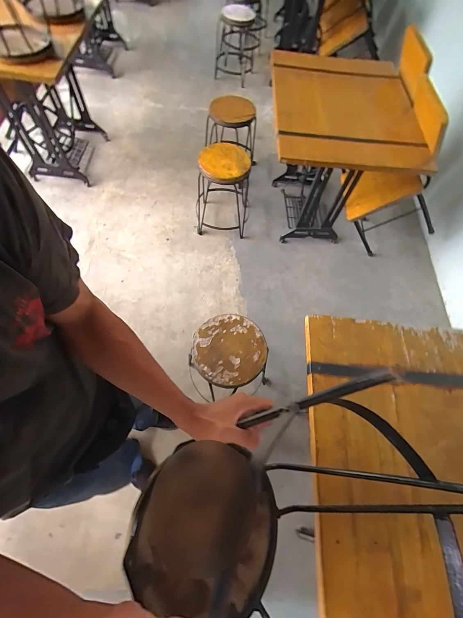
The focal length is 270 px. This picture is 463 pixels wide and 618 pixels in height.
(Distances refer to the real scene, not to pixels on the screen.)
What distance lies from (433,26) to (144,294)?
213.7 cm

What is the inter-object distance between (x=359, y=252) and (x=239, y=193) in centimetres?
89.0

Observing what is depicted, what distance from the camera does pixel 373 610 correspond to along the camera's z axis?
53.8 centimetres

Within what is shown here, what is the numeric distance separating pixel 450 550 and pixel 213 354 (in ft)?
2.607

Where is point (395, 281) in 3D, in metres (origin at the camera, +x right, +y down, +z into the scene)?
(1.025, -0.171, 1.721)

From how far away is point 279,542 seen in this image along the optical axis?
1174 millimetres

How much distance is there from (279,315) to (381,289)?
67.9cm

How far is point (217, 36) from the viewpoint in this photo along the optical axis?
6.835 ft

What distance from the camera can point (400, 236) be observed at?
1.800 metres

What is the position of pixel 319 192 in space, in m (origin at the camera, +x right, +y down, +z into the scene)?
(0.520, -0.684, 1.617)

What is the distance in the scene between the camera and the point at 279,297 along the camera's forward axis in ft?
5.485

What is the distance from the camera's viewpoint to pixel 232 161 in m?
1.476

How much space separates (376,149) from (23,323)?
1413mm

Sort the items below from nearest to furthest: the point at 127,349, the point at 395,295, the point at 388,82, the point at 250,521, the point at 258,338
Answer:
1. the point at 127,349
2. the point at 250,521
3. the point at 258,338
4. the point at 388,82
5. the point at 395,295

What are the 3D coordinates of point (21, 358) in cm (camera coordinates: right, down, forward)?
(-20.9, 5.0, 27.3)

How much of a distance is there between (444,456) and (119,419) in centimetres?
77.7

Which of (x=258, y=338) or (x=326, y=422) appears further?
(x=258, y=338)

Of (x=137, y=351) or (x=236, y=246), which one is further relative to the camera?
(x=236, y=246)

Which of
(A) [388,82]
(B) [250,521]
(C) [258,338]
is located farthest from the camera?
(A) [388,82]

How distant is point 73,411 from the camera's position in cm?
50.1

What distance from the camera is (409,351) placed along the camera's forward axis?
0.776 meters

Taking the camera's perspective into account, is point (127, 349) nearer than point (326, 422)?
Yes

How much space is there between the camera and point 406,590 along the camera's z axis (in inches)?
21.89
